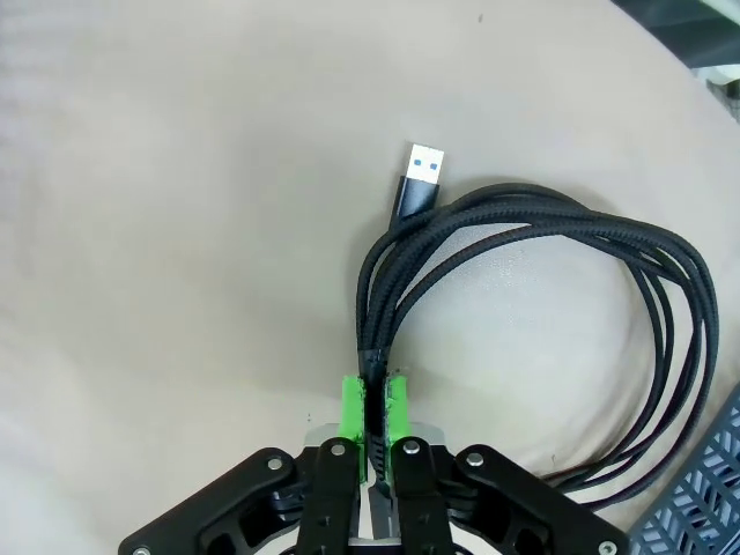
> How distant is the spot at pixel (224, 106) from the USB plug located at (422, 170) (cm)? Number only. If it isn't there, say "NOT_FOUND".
7.6
